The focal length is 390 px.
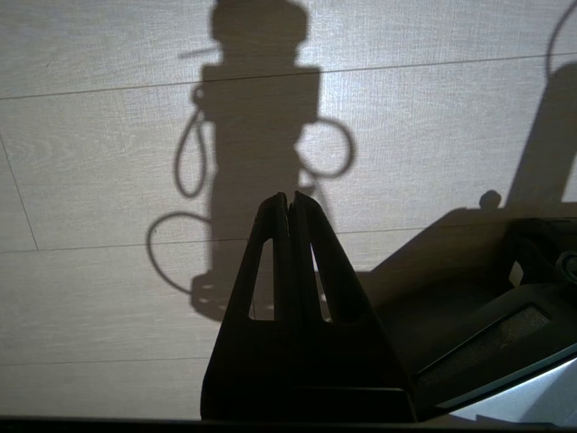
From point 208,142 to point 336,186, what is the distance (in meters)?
0.163

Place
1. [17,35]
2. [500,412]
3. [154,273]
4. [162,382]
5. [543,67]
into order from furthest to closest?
[162,382]
[154,273]
[543,67]
[17,35]
[500,412]

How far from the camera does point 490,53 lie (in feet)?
1.439

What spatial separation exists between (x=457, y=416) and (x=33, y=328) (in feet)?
1.853

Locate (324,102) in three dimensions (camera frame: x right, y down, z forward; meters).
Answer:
(0.040, -0.128, 0.448)

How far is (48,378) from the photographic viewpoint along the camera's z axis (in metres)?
0.595

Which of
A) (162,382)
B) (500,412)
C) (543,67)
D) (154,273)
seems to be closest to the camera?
(500,412)

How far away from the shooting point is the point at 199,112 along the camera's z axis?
1.451 ft

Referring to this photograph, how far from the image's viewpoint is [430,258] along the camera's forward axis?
0.533 metres

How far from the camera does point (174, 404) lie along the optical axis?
2.051 feet

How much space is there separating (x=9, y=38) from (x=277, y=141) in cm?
31.2

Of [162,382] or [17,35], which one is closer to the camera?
[17,35]

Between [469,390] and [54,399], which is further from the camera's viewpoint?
[54,399]

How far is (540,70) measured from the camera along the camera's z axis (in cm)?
44.9

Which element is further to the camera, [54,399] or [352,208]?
[54,399]

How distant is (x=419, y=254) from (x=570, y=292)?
0.204 metres

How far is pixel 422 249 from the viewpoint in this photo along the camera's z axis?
52.7 centimetres

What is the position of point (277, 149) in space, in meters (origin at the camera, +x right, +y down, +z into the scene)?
(-0.014, -0.079, 0.464)

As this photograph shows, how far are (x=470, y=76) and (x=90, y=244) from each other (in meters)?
0.500

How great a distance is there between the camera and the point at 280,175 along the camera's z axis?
0.477 m

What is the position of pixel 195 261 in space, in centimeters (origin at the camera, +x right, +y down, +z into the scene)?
(-12.5, 6.0, 51.6)

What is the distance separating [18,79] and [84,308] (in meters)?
0.313

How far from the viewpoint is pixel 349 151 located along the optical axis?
47.1 cm
